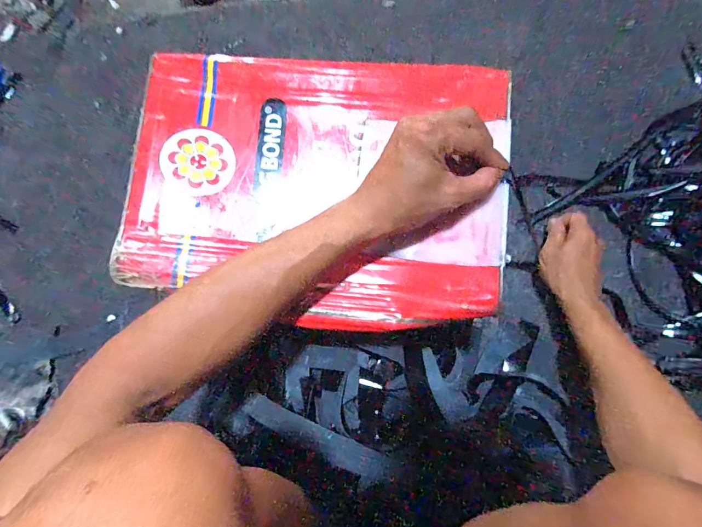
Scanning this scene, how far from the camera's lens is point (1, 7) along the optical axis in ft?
2.25

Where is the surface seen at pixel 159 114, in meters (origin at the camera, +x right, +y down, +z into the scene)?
(-0.185, -0.143, 0.358)

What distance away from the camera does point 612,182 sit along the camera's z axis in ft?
1.72

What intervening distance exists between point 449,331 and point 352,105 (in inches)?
11.39

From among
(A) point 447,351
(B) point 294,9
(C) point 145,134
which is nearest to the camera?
(C) point 145,134

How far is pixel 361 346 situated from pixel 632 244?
40.4cm

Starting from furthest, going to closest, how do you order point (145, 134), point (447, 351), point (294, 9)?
1. point (294, 9)
2. point (447, 351)
3. point (145, 134)

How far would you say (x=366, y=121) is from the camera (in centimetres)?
36.6

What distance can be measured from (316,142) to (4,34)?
2.396 feet

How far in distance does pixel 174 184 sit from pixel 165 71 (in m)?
0.11

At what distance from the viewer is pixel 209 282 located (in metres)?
0.29

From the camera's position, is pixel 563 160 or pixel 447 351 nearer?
pixel 447 351

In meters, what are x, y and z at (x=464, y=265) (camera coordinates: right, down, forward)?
(0.100, 0.002, 0.328)

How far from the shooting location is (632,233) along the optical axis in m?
0.52

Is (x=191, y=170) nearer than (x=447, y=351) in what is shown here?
Yes

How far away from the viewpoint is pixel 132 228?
337 mm

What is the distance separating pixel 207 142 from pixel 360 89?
0.522 ft

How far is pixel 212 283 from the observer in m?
0.29

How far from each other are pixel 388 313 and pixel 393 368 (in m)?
0.14

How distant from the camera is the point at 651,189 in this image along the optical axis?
0.51m

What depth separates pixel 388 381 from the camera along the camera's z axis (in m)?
0.45

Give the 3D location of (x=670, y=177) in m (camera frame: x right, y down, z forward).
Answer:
(0.431, -0.116, 0.501)

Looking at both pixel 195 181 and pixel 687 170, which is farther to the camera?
pixel 687 170
